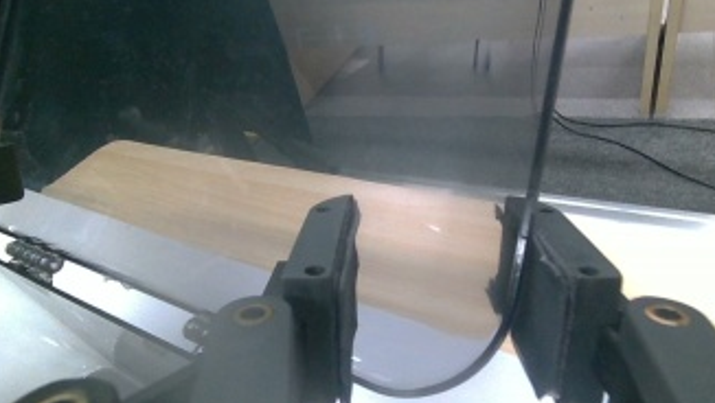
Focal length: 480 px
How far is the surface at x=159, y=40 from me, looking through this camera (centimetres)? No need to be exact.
From the lens, the surface at x=159, y=40 is about 19 cm away.

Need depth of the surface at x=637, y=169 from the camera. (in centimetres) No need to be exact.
The camera depth at the surface at x=637, y=169 is 113 cm.

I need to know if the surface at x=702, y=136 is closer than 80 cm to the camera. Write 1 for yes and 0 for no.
0

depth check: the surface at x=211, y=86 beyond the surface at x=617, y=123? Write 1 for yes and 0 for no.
0

